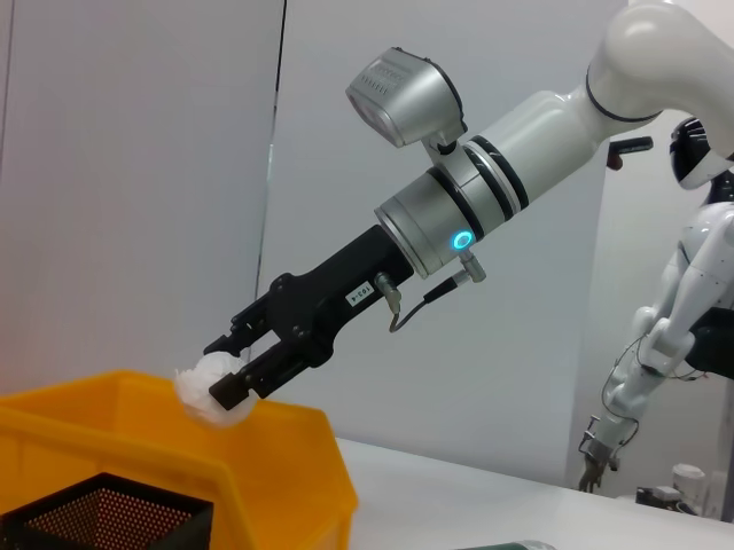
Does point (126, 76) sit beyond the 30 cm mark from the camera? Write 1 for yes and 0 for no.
1
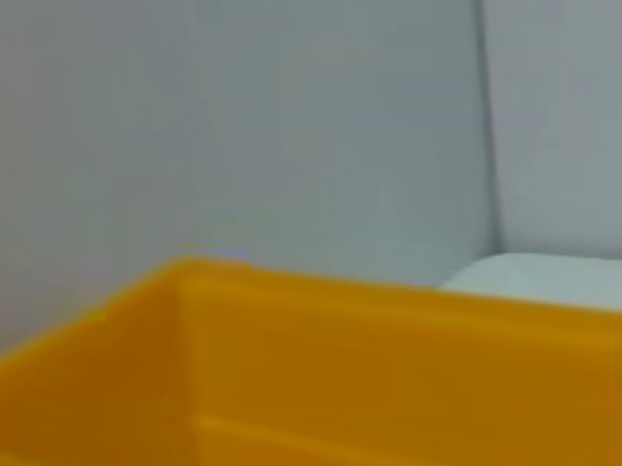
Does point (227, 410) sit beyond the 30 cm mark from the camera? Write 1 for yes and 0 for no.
1
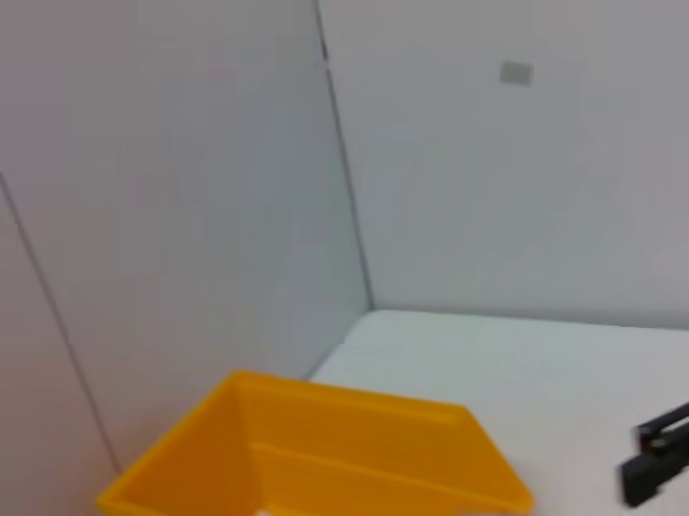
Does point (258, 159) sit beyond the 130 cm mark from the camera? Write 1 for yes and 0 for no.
0
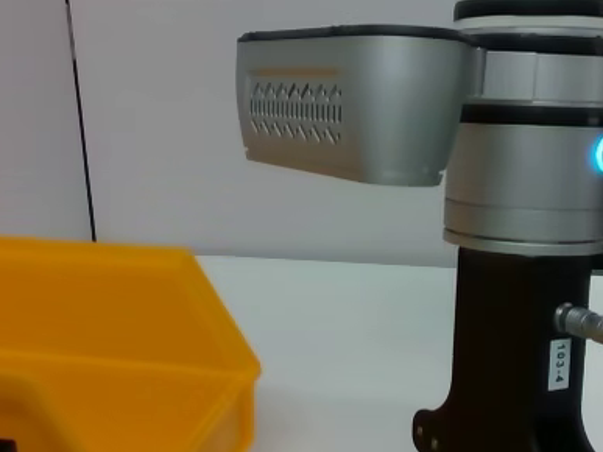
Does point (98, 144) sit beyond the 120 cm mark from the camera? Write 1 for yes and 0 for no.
0
